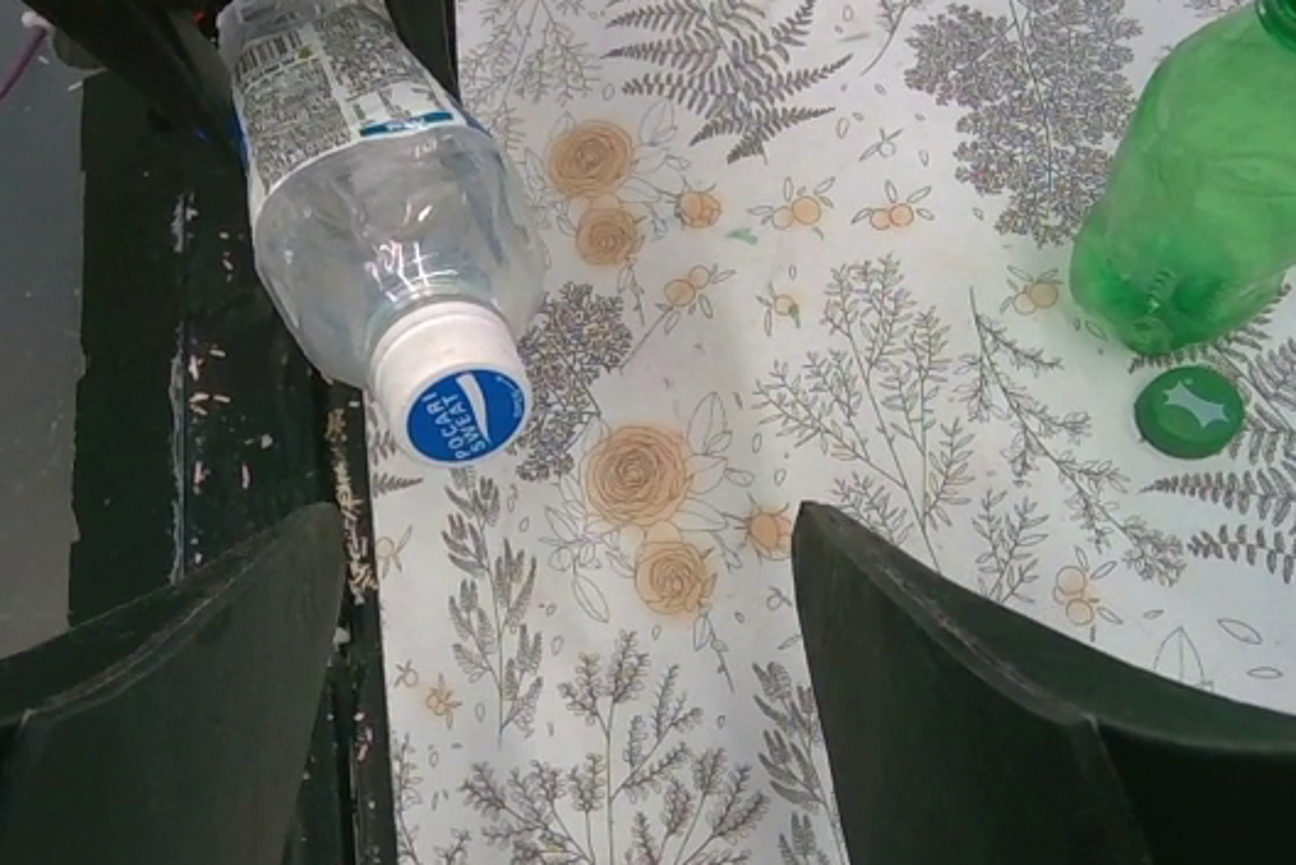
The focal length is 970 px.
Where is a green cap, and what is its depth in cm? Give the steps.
Position in the image: (1194, 405)
Opposite edges: (1155, 447), (1224, 377)
Apparent size = sqrt((1224 - 1155)^2 + (447 - 377)^2) = 98 px
Physical size ≈ 3.1 cm
Depth = focal length * physical size / apparent size = 970 * 3.1 / 98 = 30.7 cm
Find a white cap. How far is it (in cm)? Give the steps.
Position in the image: (447, 378)
Opposite edges: (414, 308), (487, 453)
Apparent size = sqrt((487 - 414)^2 + (453 - 308)^2) = 162 px
Physical size ≈ 3.3 cm
Depth = focal length * physical size / apparent size = 970 * 3.3 / 162 = 19.8 cm
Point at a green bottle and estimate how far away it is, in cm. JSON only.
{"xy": [1238, 160], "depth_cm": 24.0}
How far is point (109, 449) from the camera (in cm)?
43.3
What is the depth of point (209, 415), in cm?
42.9
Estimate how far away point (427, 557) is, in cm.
37.6
